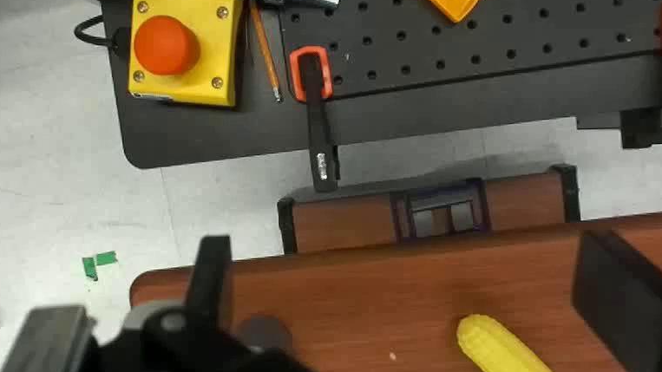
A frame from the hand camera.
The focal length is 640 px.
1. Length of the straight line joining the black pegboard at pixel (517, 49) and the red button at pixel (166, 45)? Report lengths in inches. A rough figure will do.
approx 10 in
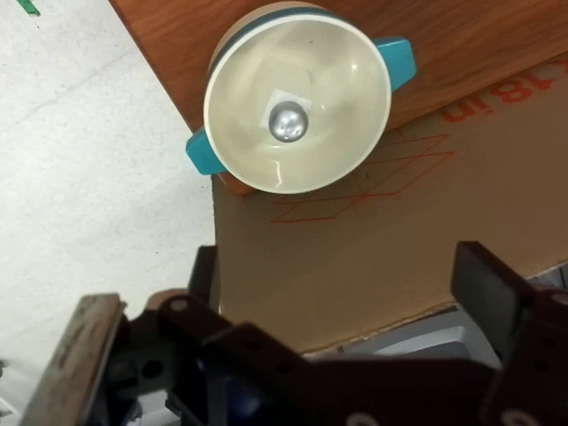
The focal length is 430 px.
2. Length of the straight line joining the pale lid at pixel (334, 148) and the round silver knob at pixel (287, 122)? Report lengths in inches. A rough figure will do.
approx 2 in
